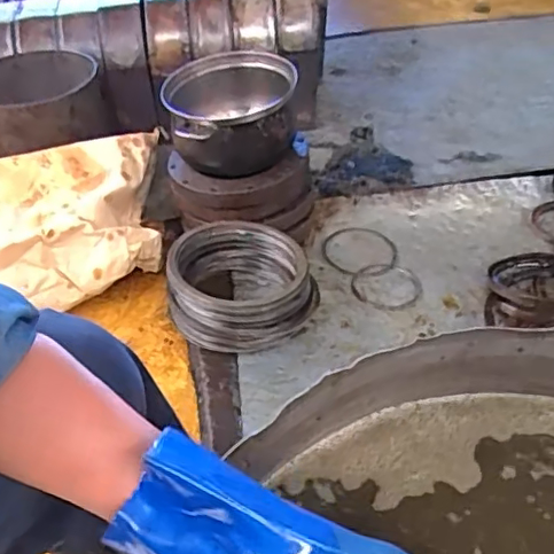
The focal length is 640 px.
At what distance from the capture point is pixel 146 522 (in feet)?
1.061

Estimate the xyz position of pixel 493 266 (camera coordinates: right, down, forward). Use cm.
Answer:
(35.2, -1.1, 109.5)

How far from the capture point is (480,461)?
0.528m

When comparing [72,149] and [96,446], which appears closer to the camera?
[96,446]

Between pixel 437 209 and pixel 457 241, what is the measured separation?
72 mm

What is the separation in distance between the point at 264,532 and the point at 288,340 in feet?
2.186

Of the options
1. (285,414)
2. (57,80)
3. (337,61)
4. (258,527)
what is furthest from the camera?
(337,61)

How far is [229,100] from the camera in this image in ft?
3.754

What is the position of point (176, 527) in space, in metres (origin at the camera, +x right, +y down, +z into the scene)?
(-0.053, 0.130, 0.318)

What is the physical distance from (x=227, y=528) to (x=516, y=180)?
1.092 meters

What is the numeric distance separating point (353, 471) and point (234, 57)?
819 millimetres

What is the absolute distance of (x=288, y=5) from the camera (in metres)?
1.413

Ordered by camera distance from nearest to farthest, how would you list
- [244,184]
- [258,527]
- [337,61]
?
[258,527], [244,184], [337,61]

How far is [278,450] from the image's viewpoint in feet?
1.634

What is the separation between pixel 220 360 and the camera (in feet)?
3.069

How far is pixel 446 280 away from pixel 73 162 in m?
0.661

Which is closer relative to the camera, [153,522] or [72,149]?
[153,522]

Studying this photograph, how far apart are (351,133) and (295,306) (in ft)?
2.162

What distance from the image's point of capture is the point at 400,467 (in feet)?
1.716

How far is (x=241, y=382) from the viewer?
911 millimetres

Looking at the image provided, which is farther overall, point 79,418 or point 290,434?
point 290,434

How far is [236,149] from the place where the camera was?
1.025m

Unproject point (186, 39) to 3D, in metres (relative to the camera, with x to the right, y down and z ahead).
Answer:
(-0.195, -0.487, 1.382)
